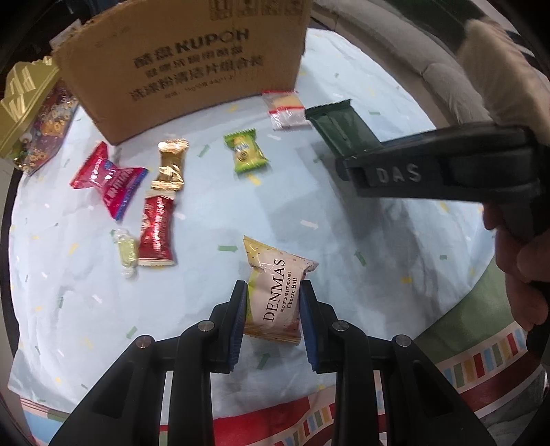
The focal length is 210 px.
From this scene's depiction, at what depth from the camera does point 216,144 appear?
0.187 m

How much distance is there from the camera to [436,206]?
0.190 meters

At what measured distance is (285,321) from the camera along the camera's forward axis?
4.11 inches

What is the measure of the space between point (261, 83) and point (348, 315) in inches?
9.65

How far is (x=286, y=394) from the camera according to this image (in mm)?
133

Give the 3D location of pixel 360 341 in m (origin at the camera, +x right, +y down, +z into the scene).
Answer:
(0.031, 0.039, 0.064)

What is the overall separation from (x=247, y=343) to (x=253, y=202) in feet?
0.369

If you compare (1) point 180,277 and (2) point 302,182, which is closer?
(1) point 180,277

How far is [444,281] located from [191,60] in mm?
330

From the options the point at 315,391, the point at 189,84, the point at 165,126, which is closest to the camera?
the point at 315,391

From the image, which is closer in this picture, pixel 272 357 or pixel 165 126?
pixel 272 357

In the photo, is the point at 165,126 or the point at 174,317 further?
the point at 165,126

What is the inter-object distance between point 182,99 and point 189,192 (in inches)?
4.13

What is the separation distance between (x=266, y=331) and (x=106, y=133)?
24.3 cm

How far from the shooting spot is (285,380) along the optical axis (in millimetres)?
136

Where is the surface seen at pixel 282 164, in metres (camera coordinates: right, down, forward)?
(0.009, -0.063, 0.186)

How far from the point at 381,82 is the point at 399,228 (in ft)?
0.845

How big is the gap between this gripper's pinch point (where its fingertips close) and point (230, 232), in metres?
0.060

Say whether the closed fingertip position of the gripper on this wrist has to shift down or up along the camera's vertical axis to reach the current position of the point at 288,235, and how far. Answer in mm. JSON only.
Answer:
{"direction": "up", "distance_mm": 33}

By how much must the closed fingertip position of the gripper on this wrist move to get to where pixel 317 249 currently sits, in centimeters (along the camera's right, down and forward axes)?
(3.7, -2.2, 3.6)

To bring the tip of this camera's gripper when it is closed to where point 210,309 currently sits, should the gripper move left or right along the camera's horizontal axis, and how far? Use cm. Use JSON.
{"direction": "left", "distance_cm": 4.7}

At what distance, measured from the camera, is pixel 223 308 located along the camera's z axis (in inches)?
3.54

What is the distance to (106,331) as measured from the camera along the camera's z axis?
0.434 ft

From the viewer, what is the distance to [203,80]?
0.160 meters

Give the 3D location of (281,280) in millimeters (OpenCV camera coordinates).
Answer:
(5, 25, 109)

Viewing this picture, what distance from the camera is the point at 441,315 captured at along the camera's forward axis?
6.06 inches

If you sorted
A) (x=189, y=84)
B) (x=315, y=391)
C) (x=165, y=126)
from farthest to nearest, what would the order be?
(x=165, y=126)
(x=189, y=84)
(x=315, y=391)
